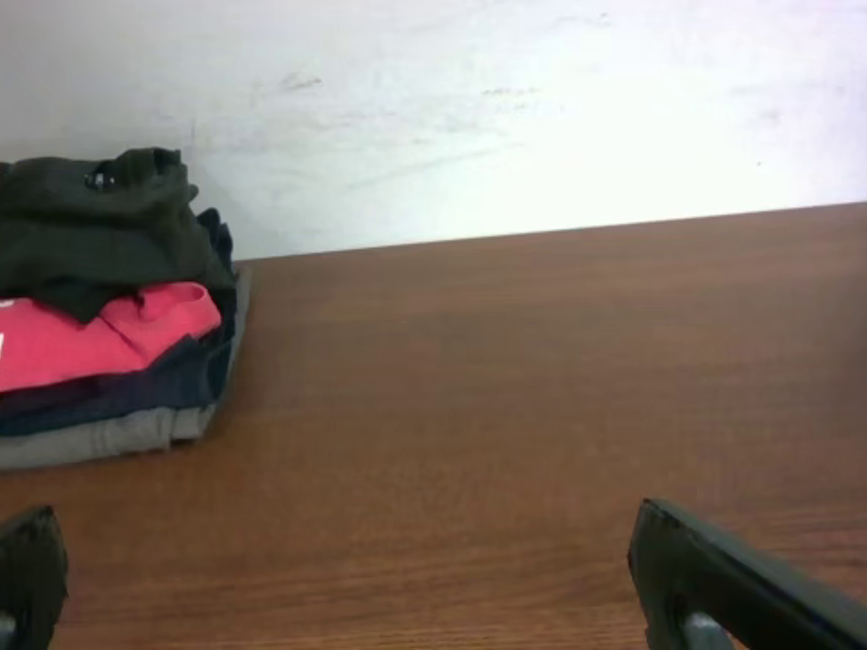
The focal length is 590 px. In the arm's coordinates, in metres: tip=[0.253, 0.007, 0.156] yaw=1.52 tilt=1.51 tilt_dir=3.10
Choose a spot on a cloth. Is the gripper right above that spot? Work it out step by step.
Cloth: pixel (22, 345)
Where the gripper would land: below the picture
Gap right in the picture ~ -0.212 m
Gap up in the picture ~ 0.239 m
Picture right, in the arm's axes = (cos(yaw), sin(yaw)) = (cos(1.52), sin(1.52)) = (0.051, 0.999)
Picture up, in the arm's axes = (-sin(yaw), cos(yaw)) = (-0.999, 0.051)
Move = gap right * picture right + gap up * picture up = -0.212 * (0.051, 0.999) + 0.239 * (-0.999, 0.051) = (-0.250, -0.200) m
Goal = tip + move = (0.253, 0.007) + (-0.250, -0.200) = (0.003, -0.193) m
Length of the move = sqrt((-0.250)**2 + (-0.200)**2) = 0.320 m
Lined up (within 0.02 m)? 0.320 >= 0.02, so no
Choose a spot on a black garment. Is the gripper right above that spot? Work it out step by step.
Black garment: pixel (80, 232)
Where the gripper would land: below the picture
Gap right in the picture ~ -0.182 m
Gap up in the picture ~ 0.295 m
Picture right, in the arm's axes = (cos(yaw), sin(yaw)) = (cos(1.52), sin(1.52)) = (0.051, 0.999)
Picture up, in the arm's axes = (-sin(yaw), cos(yaw)) = (-0.999, 0.051)
Move = gap right * picture right + gap up * picture up = -0.182 * (0.051, 0.999) + 0.295 * (-0.999, 0.051) = (-0.304, -0.167) m
Goal = tip + move = (0.253, 0.007) + (-0.304, -0.167) = (-0.051, -0.160) m
Length of the move = sqrt((-0.304)**2 + (-0.167)**2) = 0.347 m
Lined up (within 0.02 m)? 0.347 >= 0.02, so no
